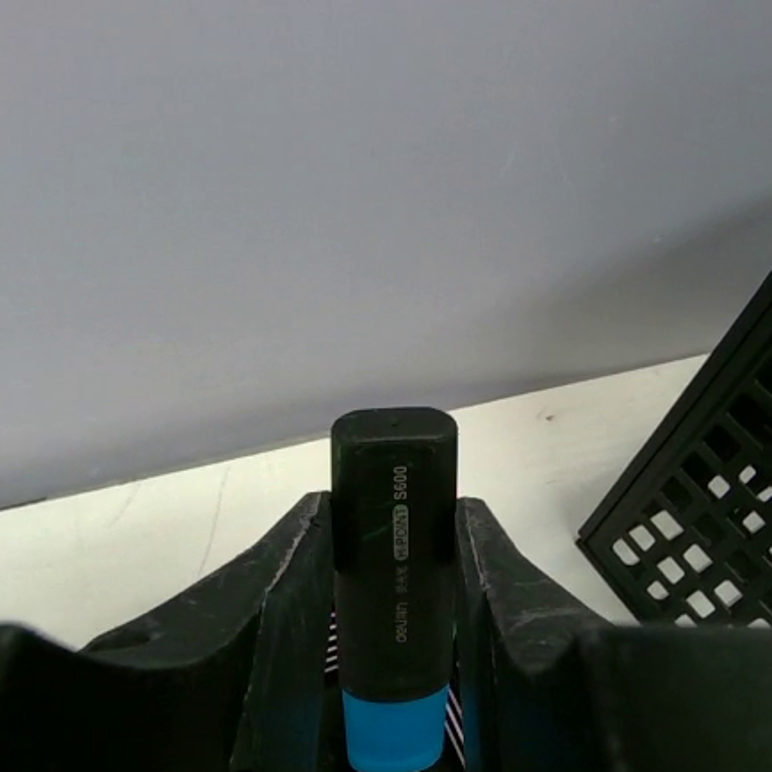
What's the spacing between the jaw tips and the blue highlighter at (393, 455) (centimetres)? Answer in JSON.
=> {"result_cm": 2}
